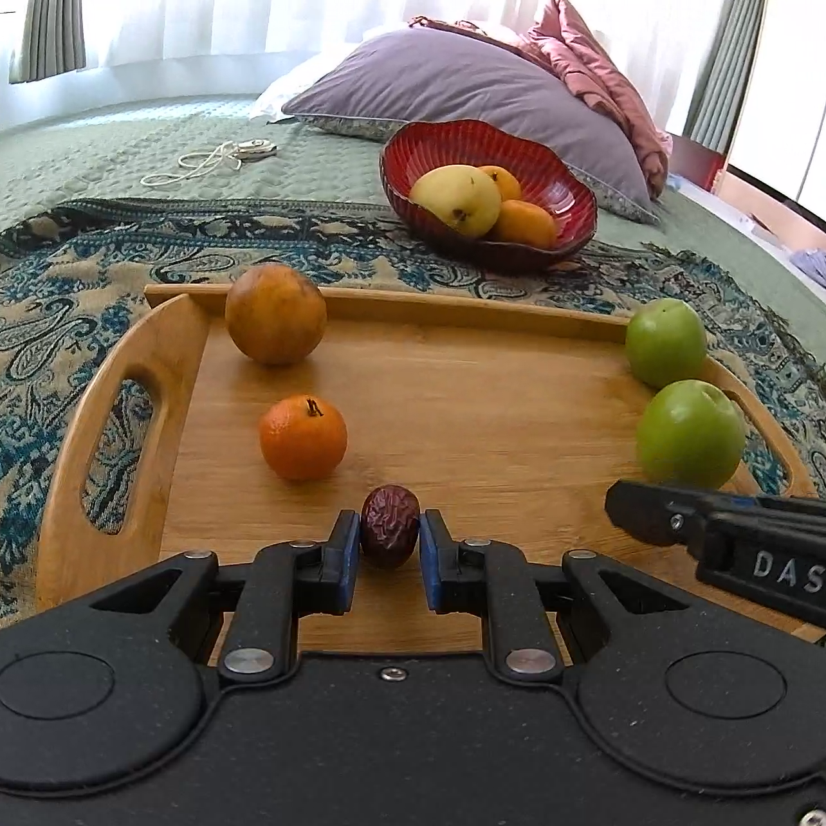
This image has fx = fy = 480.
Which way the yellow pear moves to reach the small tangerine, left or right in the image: left.
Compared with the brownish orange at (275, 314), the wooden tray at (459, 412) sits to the right in the photo.
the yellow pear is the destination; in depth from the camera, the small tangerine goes farther
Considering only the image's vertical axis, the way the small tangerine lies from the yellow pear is down.
